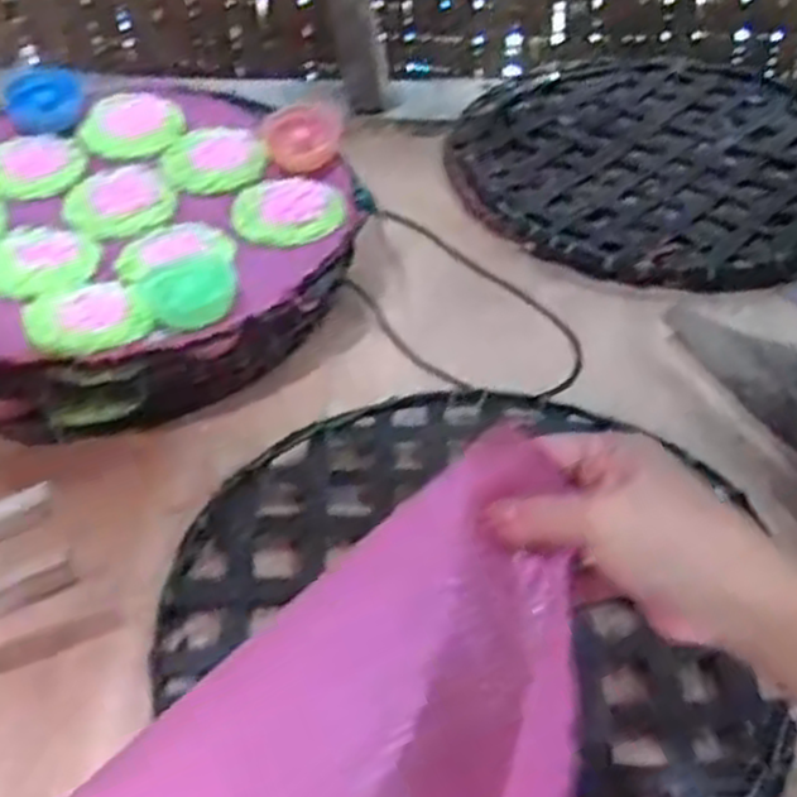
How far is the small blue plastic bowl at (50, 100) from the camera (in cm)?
82.3
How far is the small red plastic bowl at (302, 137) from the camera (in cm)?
79.8
